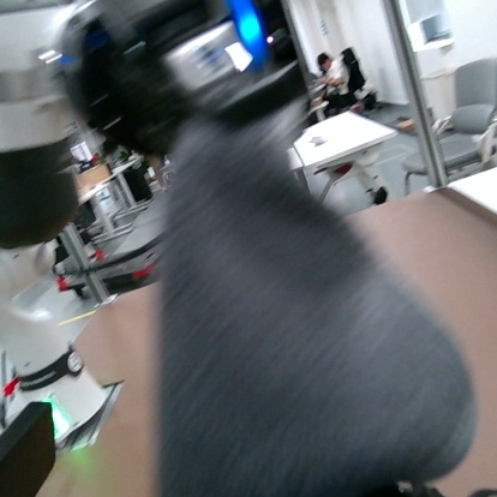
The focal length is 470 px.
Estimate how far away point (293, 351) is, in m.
0.11
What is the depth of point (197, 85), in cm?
20.1
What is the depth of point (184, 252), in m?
0.12
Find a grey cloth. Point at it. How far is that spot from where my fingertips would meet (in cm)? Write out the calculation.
Where the fingertips would meet: pixel (193, 414), depth ≈ 16.4 cm
Grey cloth: pixel (299, 363), depth ≈ 10.7 cm
Ahead = object depth − fingertip depth = 10.7 − 16.4 = -5.7 cm
Right of the fingertips ≈ 2.8 cm
Down from the fingertips ≈ -3.3 cm
Total distance = √(ahead² + right² + down²) = √((-5.7)² + 2.8² + (-3.3)²) = 7.2 cm
